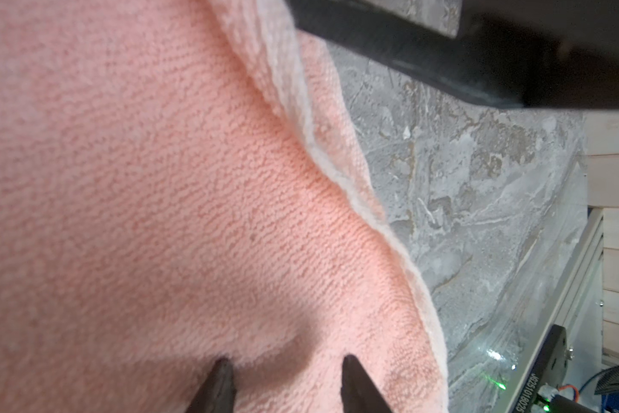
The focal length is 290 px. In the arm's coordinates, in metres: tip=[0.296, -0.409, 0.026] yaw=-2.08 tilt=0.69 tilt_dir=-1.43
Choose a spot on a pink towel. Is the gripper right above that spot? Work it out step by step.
Pink towel: at (136, 220)
Spot straight below the gripper: (262, 354)
Gap right in the image ≈ -0.040 m
Gap up in the image ≈ 0.049 m
Image right, in the arm's axes = (cos(yaw), sin(yaw)) = (cos(-2.08), sin(-2.08)) = (-0.487, -0.873)
Image up, in the arm's axes = (-sin(yaw), cos(yaw)) = (0.873, -0.487)
Move = gap right × image right + gap up × image up = -0.040 × (-0.487, -0.873) + 0.049 × (0.873, -0.487) = (0.062, 0.011) m
Target = tip + move = (0.296, -0.409) + (0.062, 0.011) = (0.358, -0.398) m
Distance to move = √(0.062² + 0.011²) = 0.063 m
Lined up (within 0.02 m)? 0.063 ≥ 0.02, so no
